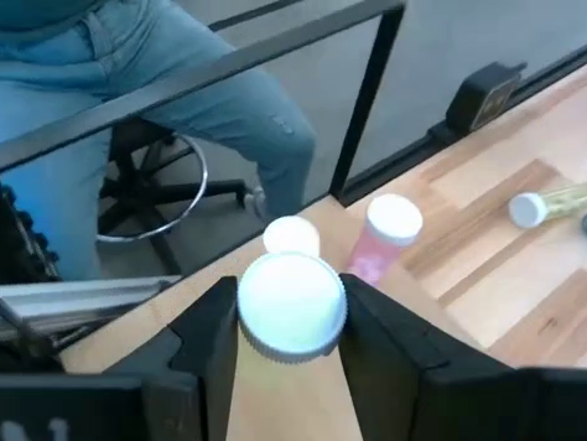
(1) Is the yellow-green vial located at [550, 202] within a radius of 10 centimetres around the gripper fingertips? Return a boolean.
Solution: False
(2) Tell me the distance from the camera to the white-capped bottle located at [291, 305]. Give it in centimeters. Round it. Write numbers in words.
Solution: Nine centimetres
